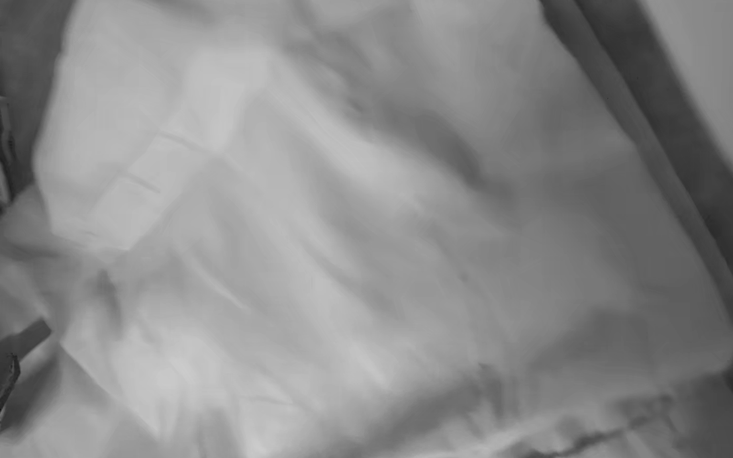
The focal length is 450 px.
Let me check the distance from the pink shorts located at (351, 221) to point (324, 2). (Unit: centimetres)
Roughly 7.8 cm
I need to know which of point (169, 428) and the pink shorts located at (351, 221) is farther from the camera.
Point (169, 428)
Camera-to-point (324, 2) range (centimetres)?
Roughly 18.0 cm
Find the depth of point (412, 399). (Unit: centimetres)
Roughly 16.4 cm
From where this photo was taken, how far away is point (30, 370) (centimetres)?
Roughly 33.5 cm
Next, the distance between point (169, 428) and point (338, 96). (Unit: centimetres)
Roughly 20.0 cm
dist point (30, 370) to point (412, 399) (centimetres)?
Roughly 30.0 cm
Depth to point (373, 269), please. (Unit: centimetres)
Roughly 17.2 cm
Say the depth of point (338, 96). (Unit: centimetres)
Roughly 17.4 cm
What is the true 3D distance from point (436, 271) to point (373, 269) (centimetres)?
Roughly 2.6 cm
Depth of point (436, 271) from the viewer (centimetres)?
Roughly 15.8 cm
